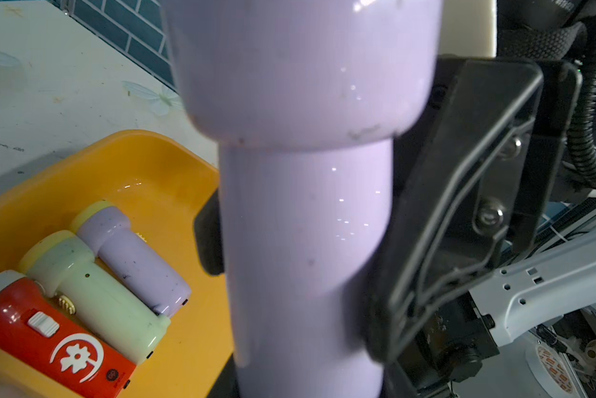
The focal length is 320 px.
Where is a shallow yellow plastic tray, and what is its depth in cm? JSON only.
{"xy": [134, 169], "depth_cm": 37.2}
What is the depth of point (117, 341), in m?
0.244
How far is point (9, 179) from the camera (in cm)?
31.5
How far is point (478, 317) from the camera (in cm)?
34.4
